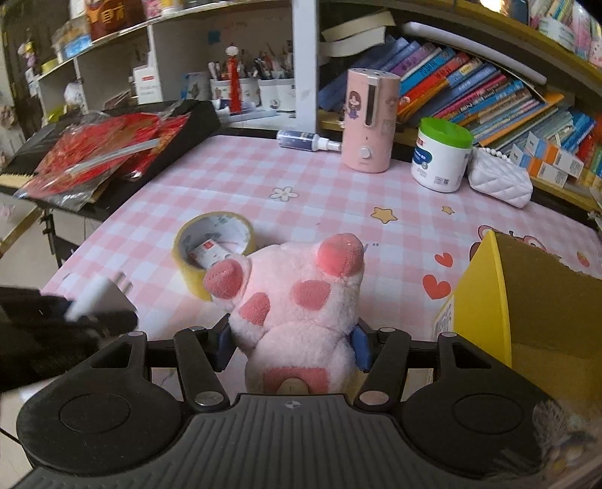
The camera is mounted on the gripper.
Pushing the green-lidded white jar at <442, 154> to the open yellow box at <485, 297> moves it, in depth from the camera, closer
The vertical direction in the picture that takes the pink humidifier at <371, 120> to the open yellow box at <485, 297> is down.
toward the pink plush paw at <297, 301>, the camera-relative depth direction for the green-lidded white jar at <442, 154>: closer
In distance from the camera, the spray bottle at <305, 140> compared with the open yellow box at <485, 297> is farther.
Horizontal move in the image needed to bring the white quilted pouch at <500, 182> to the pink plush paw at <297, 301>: left.
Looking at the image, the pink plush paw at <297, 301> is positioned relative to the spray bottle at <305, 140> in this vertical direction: down.
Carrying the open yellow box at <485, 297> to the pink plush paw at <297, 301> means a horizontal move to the left in the frame.
